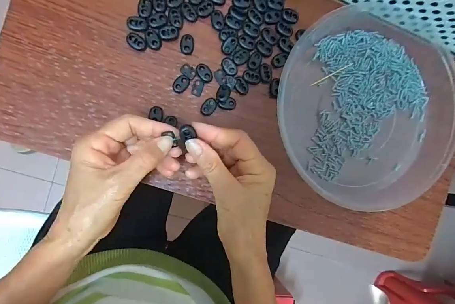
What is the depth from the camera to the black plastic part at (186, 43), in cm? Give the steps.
Edges: (187, 34), (187, 55)
Real span across the line of sight ≈ 2.4 cm
Span in the image = 55 − 34 = 21 px
Focal length ≈ 270 px
Distance = focal length × real span / span in the image = 270 × 2.4 / 21 = 30.9 cm
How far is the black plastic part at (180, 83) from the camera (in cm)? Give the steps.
Edges: (187, 77), (174, 92)
Real span across the line of sight ≈ 2.3 cm
Span in the image = √((187 − 174)² + (92 − 77)²) = 20 px
Distance = focal length × real span / span in the image = 270 × 2.3 / 20 = 31.1 cm
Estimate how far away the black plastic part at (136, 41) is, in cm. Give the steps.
Edges: (126, 42), (146, 42)
Real span across the line of sight ≈ 2.2 cm
Span in the image = 146 − 126 = 20 px
Distance = focal length × real span / span in the image = 270 × 2.2 / 20 = 29.7 cm
